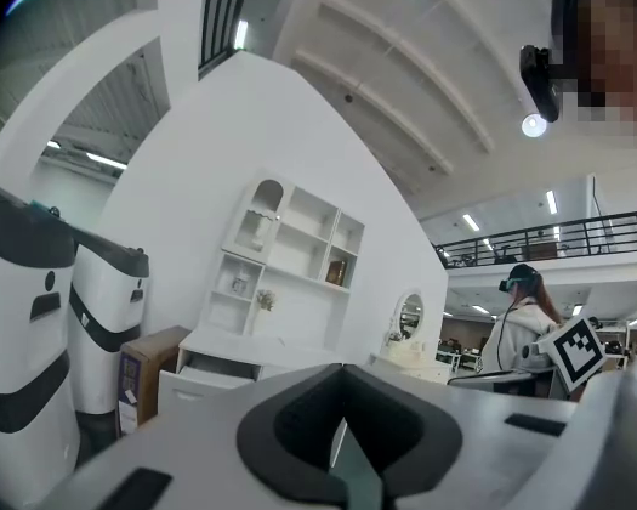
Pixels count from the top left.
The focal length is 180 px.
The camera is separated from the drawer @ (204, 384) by 48 centimeters.
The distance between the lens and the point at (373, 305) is 179 centimeters.
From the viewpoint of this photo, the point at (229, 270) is 135 centimeters away.
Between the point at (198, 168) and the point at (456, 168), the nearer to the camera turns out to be the point at (198, 168).
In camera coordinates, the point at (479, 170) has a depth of 427 centimeters.
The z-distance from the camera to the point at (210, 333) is 97 centimeters.
